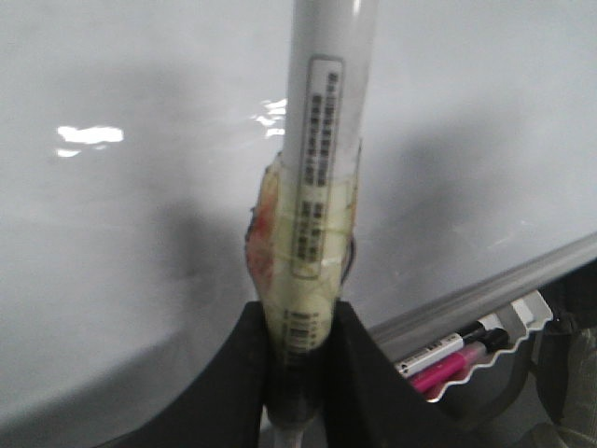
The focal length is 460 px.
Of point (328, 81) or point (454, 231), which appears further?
point (454, 231)

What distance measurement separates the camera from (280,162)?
90 mm

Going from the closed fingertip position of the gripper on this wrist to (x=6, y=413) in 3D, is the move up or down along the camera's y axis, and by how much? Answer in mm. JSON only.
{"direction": "down", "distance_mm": 22}

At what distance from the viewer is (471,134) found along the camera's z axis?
0.22 m

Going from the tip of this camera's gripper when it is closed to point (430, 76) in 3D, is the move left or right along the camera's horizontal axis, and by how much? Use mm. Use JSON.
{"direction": "right", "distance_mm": 55}

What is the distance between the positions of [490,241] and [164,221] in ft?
0.58

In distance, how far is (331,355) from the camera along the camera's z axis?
0.10 meters

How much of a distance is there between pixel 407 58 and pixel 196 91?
88 mm

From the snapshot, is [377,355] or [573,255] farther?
[573,255]

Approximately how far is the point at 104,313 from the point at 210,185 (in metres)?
0.05

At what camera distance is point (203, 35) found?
0.14 meters

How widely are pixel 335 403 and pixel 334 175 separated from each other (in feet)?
0.15

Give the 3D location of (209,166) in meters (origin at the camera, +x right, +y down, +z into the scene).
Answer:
(-0.028, -0.012, 0.145)

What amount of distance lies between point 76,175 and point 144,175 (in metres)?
0.02

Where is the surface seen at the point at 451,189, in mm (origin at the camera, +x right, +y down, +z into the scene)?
(72, -7, 218)

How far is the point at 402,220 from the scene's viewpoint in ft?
0.66

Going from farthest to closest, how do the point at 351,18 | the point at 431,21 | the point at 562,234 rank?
the point at 562,234
the point at 431,21
the point at 351,18

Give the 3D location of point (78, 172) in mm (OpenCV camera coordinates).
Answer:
(-59, -9, 123)

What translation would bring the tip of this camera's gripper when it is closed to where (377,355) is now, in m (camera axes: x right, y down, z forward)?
(0.015, -0.005, -0.029)

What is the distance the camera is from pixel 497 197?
242mm

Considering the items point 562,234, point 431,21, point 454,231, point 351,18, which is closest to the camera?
point 351,18

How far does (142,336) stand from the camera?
0.466 feet

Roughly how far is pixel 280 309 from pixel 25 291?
73mm

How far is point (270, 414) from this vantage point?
9.6cm

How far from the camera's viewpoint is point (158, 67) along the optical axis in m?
0.13

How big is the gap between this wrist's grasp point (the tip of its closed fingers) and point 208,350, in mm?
54

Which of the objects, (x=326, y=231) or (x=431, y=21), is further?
(x=431, y=21)
